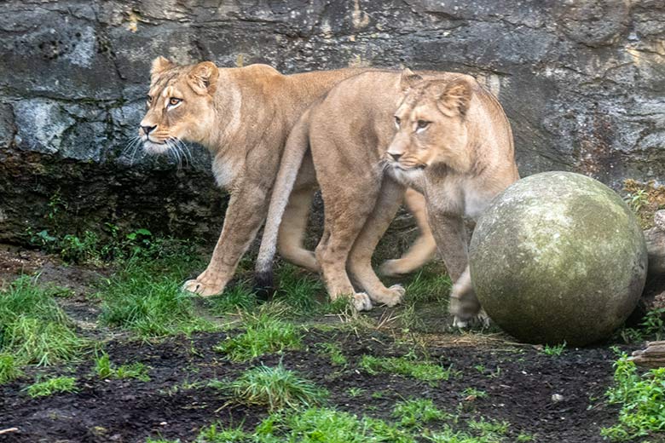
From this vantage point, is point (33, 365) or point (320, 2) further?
point (320, 2)

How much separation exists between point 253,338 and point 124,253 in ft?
16.4

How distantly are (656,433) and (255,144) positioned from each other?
6833mm

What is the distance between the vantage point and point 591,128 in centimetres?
1639

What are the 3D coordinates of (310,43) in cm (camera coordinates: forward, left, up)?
(1673, 16, 135)

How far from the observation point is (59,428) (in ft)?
30.6

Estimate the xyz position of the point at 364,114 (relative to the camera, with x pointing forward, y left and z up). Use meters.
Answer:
(14.88, -0.22, 0.72)

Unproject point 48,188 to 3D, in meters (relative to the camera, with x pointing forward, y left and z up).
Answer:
(17.03, 2.19, 0.25)

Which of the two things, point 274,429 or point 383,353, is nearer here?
point 274,429

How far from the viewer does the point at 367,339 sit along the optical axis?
1287cm

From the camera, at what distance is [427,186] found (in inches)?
549

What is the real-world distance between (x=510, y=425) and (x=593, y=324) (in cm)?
227

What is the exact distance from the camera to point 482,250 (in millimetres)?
12297

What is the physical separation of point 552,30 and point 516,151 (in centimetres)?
94

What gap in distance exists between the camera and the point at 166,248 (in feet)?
56.0

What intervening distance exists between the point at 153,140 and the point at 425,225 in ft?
6.99

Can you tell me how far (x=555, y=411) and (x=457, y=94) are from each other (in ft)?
11.3

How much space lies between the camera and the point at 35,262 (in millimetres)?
16656

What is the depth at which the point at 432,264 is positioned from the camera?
54.6 ft

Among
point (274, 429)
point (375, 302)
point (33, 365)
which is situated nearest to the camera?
point (274, 429)

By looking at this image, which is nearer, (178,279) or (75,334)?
(75,334)

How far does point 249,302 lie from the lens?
48.6 ft

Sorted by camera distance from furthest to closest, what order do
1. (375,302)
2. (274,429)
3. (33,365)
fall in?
(375,302) > (33,365) > (274,429)
